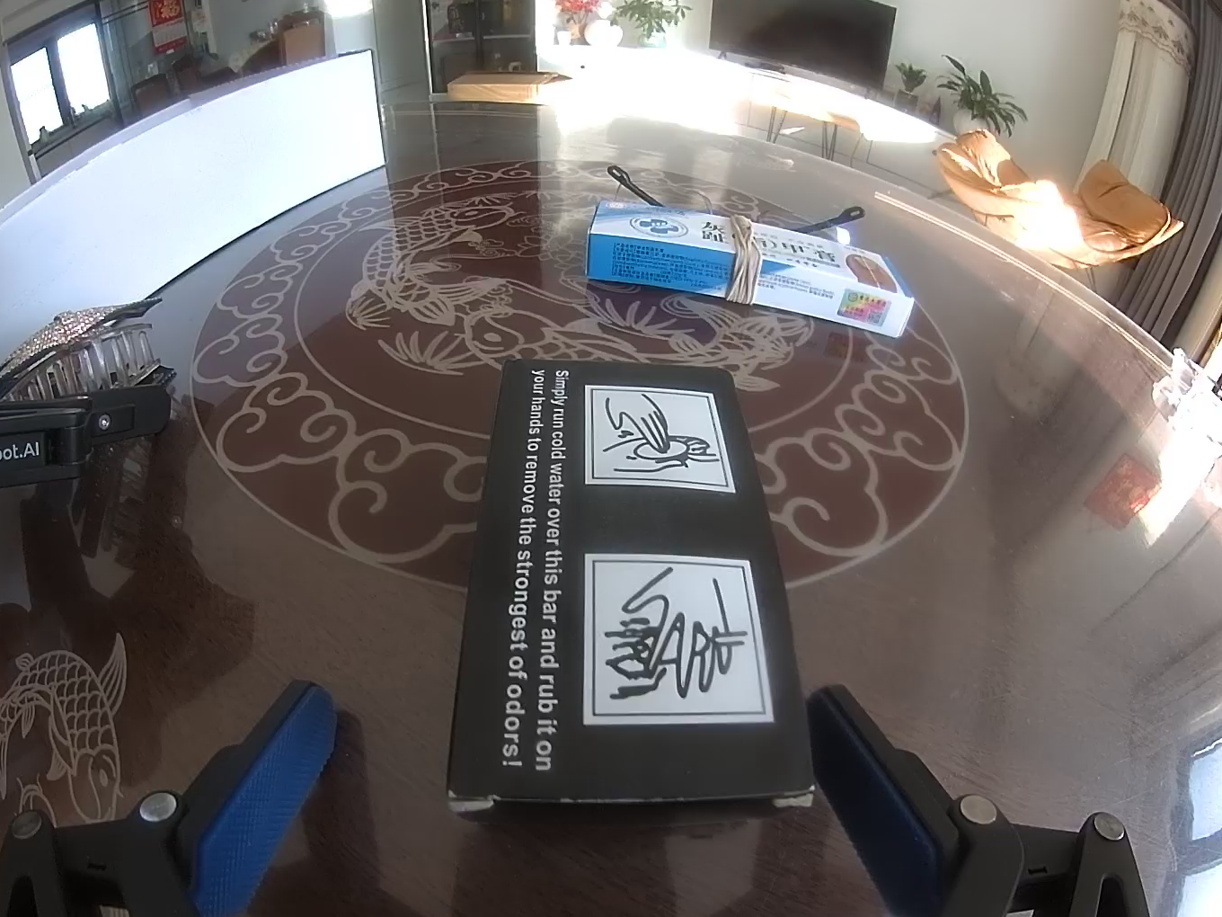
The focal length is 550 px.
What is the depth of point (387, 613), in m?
0.12
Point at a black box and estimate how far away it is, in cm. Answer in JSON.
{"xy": [626, 656], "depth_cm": 8.1}
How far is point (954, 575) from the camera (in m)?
0.13
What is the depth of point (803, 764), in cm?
7.1
